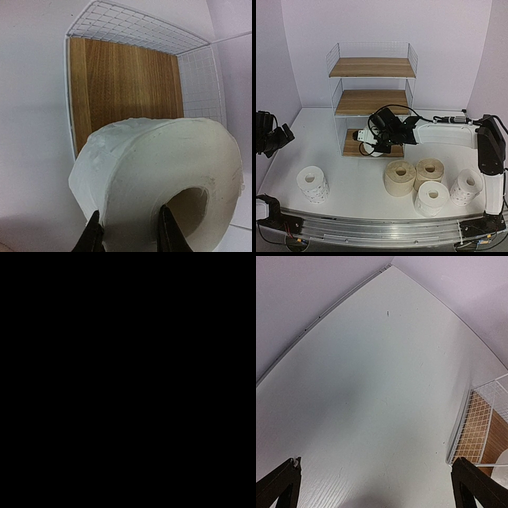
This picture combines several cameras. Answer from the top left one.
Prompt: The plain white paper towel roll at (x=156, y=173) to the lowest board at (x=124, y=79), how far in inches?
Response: 6.7in

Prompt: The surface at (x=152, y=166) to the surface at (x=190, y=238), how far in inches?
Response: 2.5in

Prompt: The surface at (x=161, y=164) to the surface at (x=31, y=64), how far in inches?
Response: 6.8in

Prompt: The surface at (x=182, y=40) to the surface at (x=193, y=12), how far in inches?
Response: 4.9in

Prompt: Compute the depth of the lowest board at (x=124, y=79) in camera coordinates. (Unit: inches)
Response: 9.0in

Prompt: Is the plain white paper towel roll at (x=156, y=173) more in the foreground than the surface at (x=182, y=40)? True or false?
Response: true

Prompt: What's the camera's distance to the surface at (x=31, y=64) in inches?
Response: 6.7in

